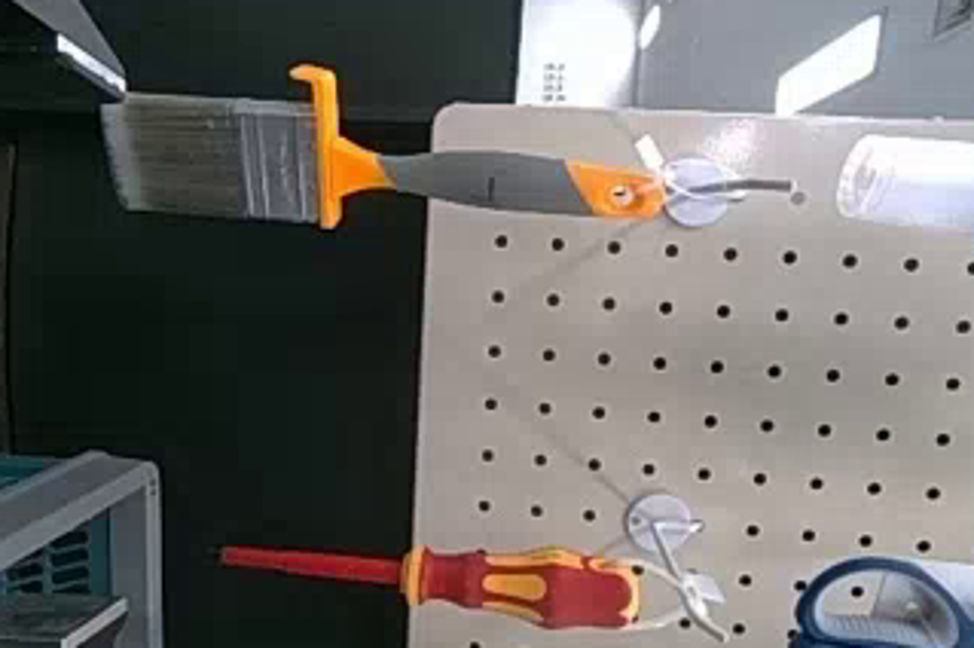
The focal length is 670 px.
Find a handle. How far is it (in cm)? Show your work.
Position in the image: (551, 585)
Opposite edges: (404, 588), (639, 588)
Size in the image = 639 - 404 = 235 px
True size ≈ 9.9 cm
Distance from the camera = focal length · true size / size in the image = 670 · 9.9 / 235 = 28.2 cm
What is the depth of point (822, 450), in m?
0.34
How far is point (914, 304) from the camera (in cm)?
32.6
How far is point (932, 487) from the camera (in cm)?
33.8
